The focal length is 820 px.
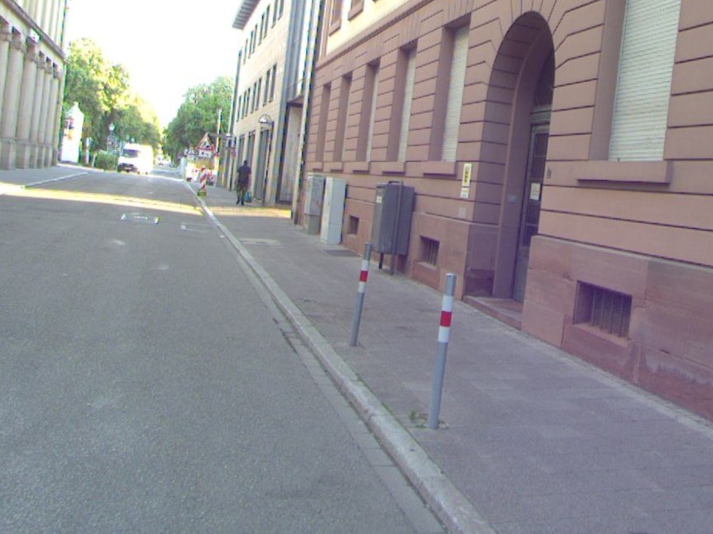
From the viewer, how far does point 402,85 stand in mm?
15826

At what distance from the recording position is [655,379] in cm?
665

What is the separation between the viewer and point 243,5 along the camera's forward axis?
51.5 meters

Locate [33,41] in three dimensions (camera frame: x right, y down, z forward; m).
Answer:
(-16.27, -11.14, 42.89)

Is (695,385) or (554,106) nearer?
(695,385)

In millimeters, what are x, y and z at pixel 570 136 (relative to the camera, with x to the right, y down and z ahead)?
(2307, -1351, 8545)

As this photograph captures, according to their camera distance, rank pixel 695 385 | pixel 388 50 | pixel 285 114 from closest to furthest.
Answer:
pixel 695 385
pixel 388 50
pixel 285 114

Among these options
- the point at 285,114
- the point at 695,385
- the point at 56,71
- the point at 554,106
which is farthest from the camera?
the point at 56,71

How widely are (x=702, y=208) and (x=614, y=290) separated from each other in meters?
1.36

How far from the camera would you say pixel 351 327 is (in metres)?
8.85

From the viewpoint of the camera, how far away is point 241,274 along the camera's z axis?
13093 mm

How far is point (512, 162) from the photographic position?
36.4ft

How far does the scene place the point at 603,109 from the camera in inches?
317

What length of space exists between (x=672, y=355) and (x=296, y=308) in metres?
4.70

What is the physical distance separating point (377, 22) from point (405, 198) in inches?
229

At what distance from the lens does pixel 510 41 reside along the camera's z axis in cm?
1062

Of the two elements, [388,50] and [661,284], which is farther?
[388,50]

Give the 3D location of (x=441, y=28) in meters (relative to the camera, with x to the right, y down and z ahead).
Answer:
(1.41, -3.78, 13.19)

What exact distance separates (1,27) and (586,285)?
1404 inches

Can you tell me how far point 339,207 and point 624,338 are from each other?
39.9 feet

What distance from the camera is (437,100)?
13255mm

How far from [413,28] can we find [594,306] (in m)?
8.27
